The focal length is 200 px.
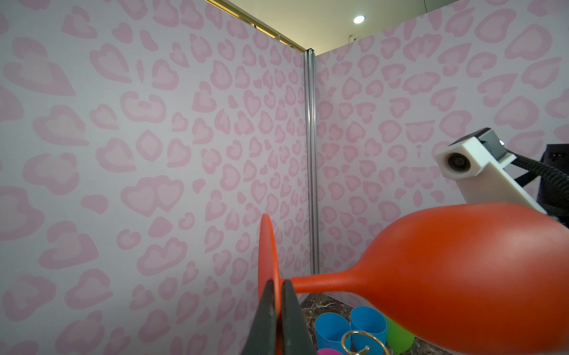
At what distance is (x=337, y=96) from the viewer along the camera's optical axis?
2.553 ft

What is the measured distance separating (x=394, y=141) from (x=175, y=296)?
2.526 ft

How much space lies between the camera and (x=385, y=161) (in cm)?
70.4

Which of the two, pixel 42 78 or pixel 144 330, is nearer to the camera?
pixel 42 78

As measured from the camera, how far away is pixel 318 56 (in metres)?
0.805

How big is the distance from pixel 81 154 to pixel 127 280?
0.237 metres

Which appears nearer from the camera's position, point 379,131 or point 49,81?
point 49,81

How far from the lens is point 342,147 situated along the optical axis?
2.600ft

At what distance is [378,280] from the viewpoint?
109 millimetres

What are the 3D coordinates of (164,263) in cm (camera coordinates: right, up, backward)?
(-25.1, -18.0, -44.4)

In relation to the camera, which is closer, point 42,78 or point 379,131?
point 42,78

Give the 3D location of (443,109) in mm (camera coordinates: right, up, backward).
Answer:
(497, 189, -592)

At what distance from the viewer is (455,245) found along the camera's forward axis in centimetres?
9.6

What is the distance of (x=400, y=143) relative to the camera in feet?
2.197

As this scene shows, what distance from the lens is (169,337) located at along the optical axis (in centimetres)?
45.2

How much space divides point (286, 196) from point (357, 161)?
0.986 ft

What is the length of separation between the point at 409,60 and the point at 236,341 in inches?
38.20

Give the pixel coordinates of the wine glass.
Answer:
(461, 277)
